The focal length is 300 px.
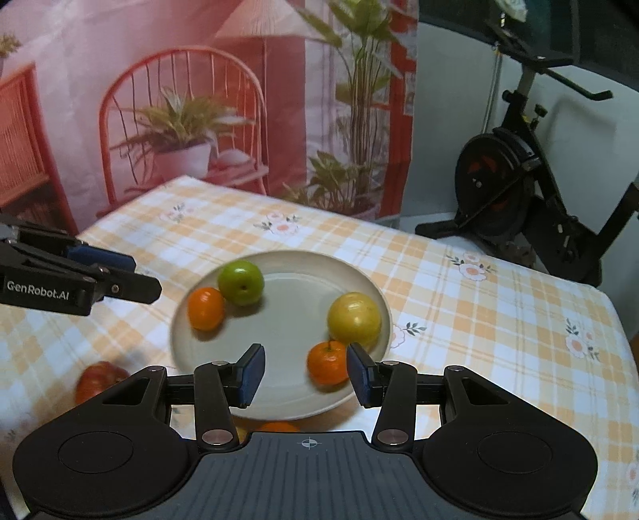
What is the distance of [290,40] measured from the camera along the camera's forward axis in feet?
1.811

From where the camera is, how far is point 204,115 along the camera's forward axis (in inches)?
23.24

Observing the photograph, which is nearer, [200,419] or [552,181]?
[200,419]

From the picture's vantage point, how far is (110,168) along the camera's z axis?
0.555 meters

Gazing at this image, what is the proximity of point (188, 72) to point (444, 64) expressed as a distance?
1.148 meters

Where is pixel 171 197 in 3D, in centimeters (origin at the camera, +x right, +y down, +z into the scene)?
(-26.5, -16.1, 53.2)

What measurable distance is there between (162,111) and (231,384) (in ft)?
2.216

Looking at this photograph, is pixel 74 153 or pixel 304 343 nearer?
pixel 304 343

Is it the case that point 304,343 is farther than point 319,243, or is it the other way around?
point 319,243

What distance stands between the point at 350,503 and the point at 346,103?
86.7 centimetres

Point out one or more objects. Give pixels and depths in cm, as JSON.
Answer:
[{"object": "yellow fruit", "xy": [354, 316], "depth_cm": 23.3}, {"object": "red apple", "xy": [100, 380], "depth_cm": 16.5}, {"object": "small orange", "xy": [328, 362], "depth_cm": 21.4}]

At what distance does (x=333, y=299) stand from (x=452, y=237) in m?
1.224

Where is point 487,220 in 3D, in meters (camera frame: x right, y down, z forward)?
(0.797, -0.259, 1.120)

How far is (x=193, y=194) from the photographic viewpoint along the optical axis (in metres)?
0.537

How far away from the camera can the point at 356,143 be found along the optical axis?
81.0cm

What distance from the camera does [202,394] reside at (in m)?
0.075

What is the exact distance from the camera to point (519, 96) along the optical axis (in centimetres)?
74.3

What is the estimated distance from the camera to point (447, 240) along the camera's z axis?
127.7cm
